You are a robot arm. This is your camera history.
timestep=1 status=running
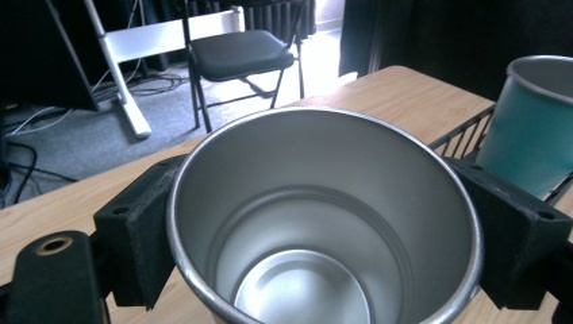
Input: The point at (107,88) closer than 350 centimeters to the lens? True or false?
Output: True.
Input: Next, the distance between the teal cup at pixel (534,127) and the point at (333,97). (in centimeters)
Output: 33.0
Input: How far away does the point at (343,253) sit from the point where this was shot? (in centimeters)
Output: 11.5
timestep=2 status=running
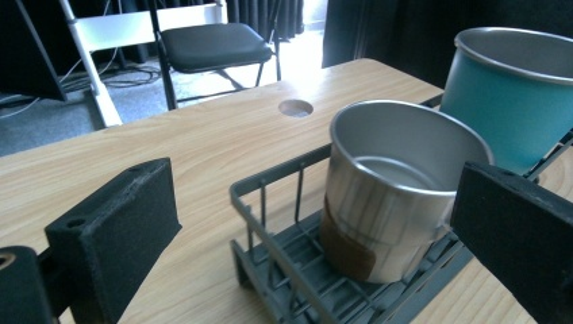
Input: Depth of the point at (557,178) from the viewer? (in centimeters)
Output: 32.6
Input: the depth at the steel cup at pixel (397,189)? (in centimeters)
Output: 11.8
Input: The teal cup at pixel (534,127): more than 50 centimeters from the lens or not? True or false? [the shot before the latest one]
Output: False.
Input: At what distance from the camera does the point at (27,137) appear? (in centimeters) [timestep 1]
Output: 145.6
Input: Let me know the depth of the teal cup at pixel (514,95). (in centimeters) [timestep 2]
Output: 15.4
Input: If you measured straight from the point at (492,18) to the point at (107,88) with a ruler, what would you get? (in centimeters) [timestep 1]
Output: 197.9
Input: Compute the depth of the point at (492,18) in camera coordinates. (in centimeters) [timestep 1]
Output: 115.2
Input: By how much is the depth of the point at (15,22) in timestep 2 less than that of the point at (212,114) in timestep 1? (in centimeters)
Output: 43.6
